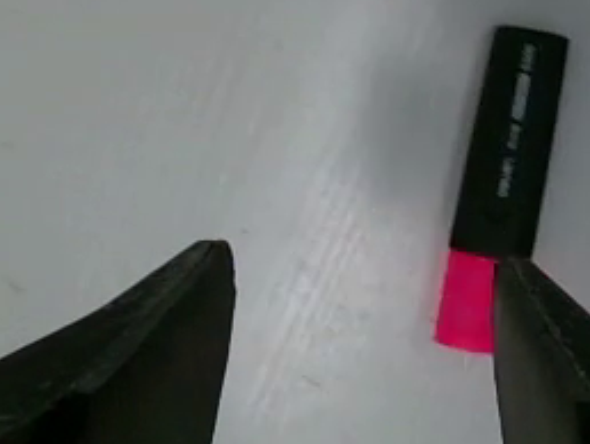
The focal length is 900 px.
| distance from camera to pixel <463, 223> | 11.2 inches |
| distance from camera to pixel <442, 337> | 11.5 inches |
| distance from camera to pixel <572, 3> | 10.9 inches |
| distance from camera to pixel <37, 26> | 12.4 inches |
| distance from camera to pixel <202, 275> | 5.2 inches |
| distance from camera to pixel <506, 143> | 10.9 inches |
